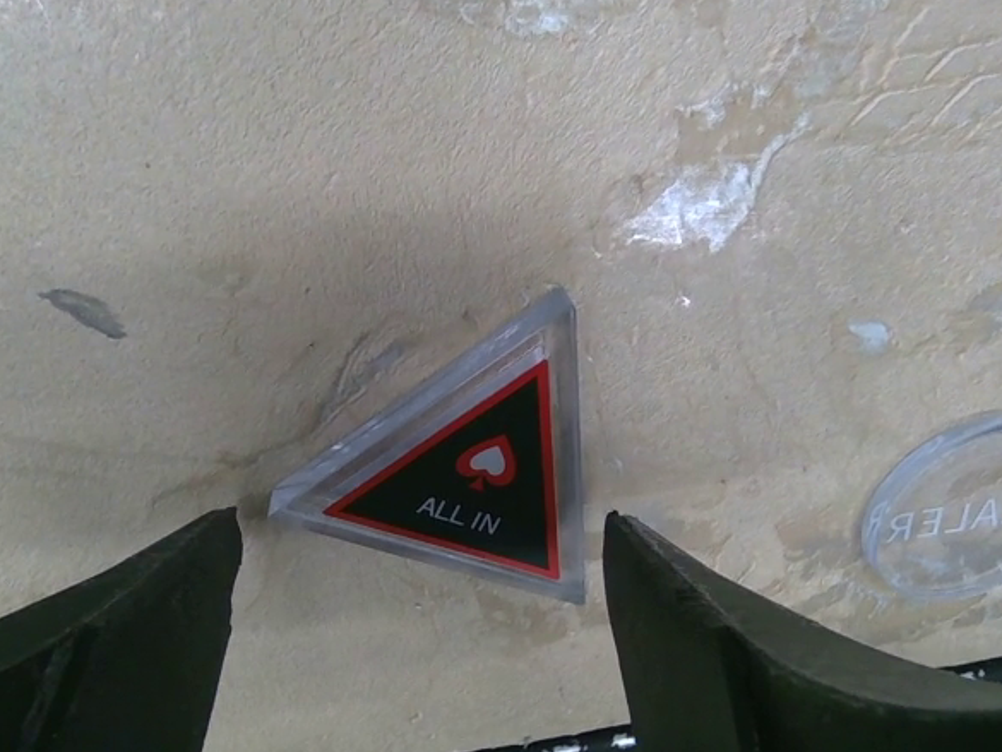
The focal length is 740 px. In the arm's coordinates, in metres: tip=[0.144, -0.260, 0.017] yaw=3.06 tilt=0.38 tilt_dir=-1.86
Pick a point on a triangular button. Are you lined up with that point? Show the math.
Triangular button: pixel (446, 487)
Spot straight below the gripper: (419, 511)
Offset right in the image ≈ 0.006 m
Offset up in the image ≈ 0.005 m
Image right, in the arm's axes = (cos(yaw), sin(yaw)) = (cos(3.06), sin(3.06)) = (-0.997, 0.082)
Image up, in the arm's axes = (-sin(yaw), cos(yaw)) = (-0.082, -0.997)
Move = offset right × image right + offset up × image up = 0.006 × (-0.997, 0.082) + 0.005 × (-0.082, -0.997) = (-0.006, -0.004) m
New position = tip + move = (0.144, -0.260) + (-0.006, -0.004) = (0.138, -0.264) m
Length of the move = √((-0.006)² + (-0.004)²) = 0.007 m
Lined up (within 0.02 m)? 0.007 < 0.02, so yes
